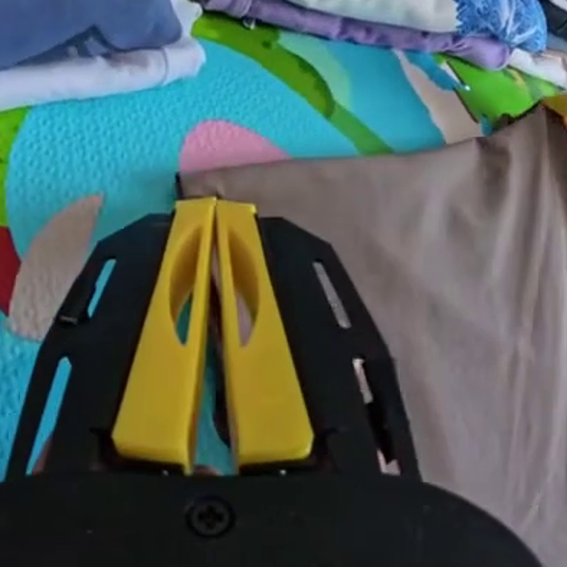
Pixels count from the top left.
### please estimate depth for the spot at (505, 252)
around 13.2 in

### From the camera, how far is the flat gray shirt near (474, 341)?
around 11.5 in

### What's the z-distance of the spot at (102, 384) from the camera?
around 2.8 in

